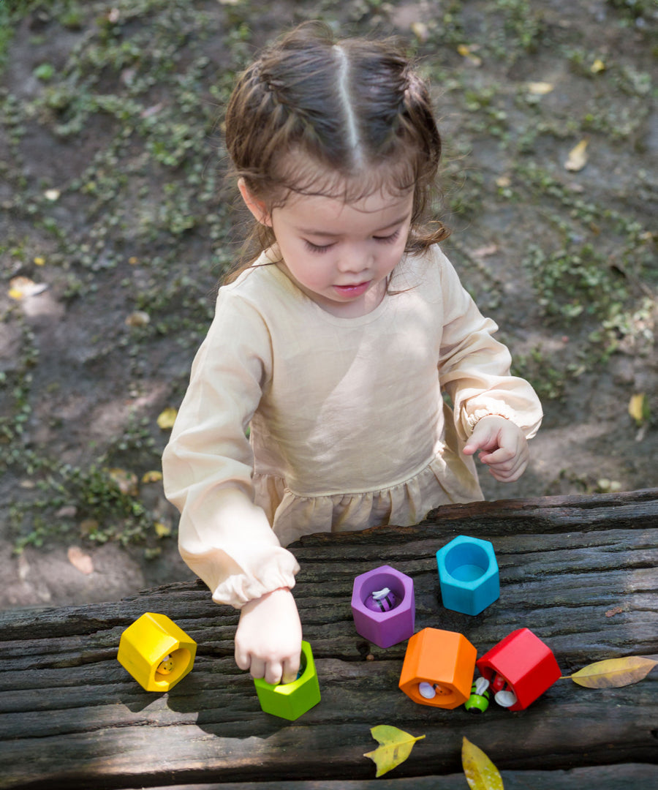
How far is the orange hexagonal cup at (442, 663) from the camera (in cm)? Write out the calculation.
Edges: (447, 630), (432, 706)
True span ≈ 14.5 cm
Span in pixels = √((447 - 432)² + (706 - 630)²) = 77 px
Focal length ≈ 760 px
Distance from the camera = focal length · true span / span in pixels = 760 · 14.5 / 77 = 143.1 cm
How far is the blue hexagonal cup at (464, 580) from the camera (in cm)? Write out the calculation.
Edges: (469, 536), (470, 615)
True span ≈ 16.5 cm
Span in pixels = √((470 - 469)² + (615 - 536)²) = 79 px
Distance from the camera = focal length · true span / span in pixels = 760 · 16.5 / 79 = 158.7 cm
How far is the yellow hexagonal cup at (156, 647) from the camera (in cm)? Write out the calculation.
Edges: (131, 624), (183, 678)
True span ≈ 15.1 cm
Span in pixels = √((183 - 131)² + (678 - 624)²) = 75 px
Distance from the camera = focal length · true span / span in pixels = 760 · 15.1 / 75 = 153.0 cm
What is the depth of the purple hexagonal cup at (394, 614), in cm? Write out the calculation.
Edges: (384, 565), (384, 648)
True span ≈ 16.7 cm
Span in pixels = 648 - 565 = 83 px
Distance from the camera = focal length · true span / span in pixels = 760 · 16.7 / 83 = 152.9 cm
